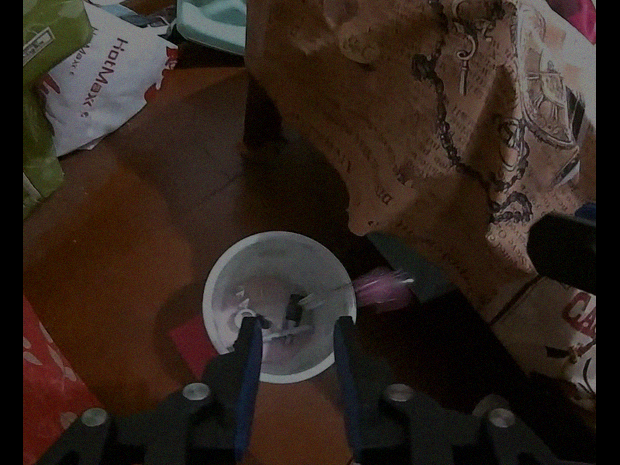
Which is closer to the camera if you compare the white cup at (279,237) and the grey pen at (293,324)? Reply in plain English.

From the camera's viewpoint, the closer of the white cup at (279,237) and the grey pen at (293,324) is the white cup.

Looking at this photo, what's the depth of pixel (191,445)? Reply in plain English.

The range from the camera to pixel (191,445) is 61 millimeters.

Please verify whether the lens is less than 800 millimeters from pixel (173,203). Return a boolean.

true

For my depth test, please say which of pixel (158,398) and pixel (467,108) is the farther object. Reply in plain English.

Of pixel (158,398) and pixel (467,108), the more remote from the camera is pixel (158,398).

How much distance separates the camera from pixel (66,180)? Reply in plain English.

Along the camera's viewing axis, pixel (66,180) is 561 millimeters out.

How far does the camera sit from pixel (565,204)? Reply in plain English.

The z-distance from the camera to pixel (565,204) is 255 millimeters.

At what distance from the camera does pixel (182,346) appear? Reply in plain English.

Along the camera's viewing axis, pixel (182,346) is 520 millimeters out.

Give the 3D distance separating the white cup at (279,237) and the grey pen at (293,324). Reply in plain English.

Taking depth into account, the white cup at (279,237) and the grey pen at (293,324) are 193 millimeters apart.

